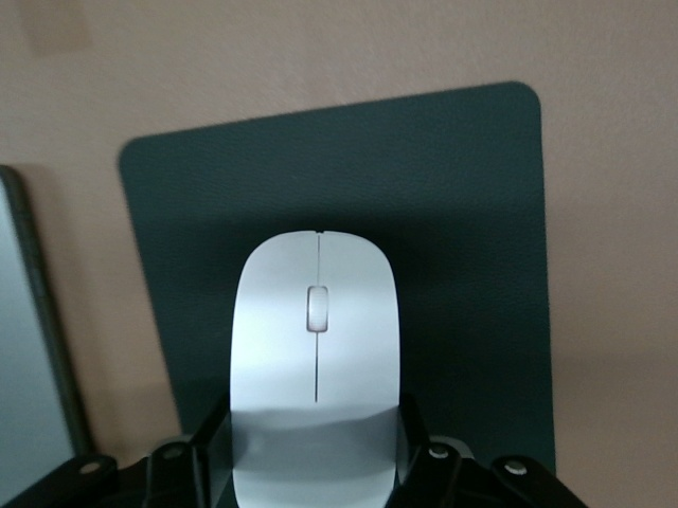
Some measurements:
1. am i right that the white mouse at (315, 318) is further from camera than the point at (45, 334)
nope
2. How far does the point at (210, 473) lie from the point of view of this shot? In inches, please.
about 4.8 inches
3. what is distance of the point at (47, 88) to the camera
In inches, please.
about 6.0 inches
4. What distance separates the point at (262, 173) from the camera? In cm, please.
about 15.8 centimetres
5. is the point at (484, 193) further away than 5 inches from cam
yep
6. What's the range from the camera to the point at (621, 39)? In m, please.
about 0.148 metres
